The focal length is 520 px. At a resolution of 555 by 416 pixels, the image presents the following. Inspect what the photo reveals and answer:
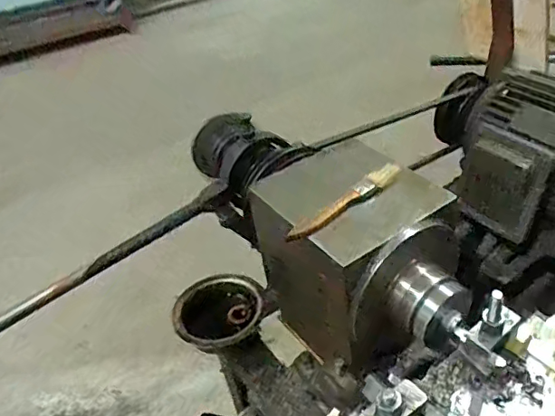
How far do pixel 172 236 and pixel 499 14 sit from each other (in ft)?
3.874

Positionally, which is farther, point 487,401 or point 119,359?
point 119,359

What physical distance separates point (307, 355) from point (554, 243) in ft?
1.263

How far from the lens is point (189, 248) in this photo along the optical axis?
1.762 metres

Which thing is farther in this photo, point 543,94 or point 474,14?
point 474,14

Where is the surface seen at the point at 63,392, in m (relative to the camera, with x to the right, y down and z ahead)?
(-0.629, 0.552, 1.650)

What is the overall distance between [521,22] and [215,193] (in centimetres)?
61.9

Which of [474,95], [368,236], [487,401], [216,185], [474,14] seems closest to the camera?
[487,401]

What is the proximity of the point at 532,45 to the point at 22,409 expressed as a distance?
1.623m

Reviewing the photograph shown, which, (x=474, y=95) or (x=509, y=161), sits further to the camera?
(x=474, y=95)

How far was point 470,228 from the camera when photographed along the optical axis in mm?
762

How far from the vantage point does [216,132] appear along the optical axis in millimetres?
792

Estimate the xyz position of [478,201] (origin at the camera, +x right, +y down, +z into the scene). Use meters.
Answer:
(0.282, -0.009, 0.704)

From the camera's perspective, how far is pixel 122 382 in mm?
1605

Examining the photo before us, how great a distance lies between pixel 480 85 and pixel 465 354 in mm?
497

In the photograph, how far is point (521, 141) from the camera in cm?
65.2

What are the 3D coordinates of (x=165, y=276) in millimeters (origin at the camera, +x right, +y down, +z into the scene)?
(-359, 222, 1754)

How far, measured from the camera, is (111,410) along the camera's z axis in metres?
1.547

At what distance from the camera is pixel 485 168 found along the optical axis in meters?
0.680

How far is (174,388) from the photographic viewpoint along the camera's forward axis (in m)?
1.577

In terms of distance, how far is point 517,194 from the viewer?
639mm

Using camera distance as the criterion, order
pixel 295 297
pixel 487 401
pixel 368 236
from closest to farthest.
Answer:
pixel 487 401 < pixel 368 236 < pixel 295 297

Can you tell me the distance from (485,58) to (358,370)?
733 mm
